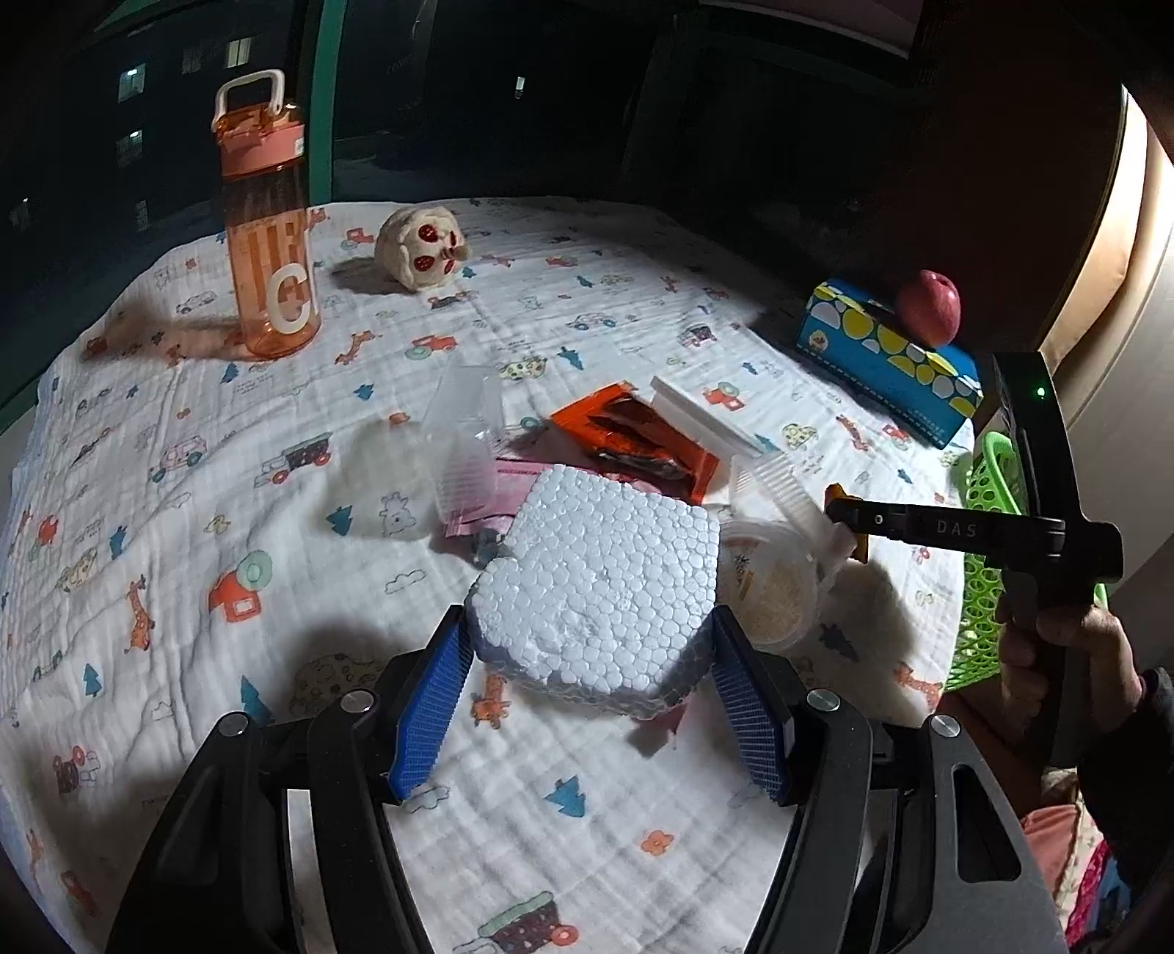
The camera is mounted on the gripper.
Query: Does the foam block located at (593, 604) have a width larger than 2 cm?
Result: yes
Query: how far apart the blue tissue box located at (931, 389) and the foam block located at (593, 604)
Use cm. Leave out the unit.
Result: 46.5
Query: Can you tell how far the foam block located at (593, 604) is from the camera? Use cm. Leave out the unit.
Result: 11.5
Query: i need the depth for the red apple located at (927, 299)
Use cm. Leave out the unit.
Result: 33.2
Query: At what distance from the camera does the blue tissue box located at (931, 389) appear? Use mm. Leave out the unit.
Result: 366
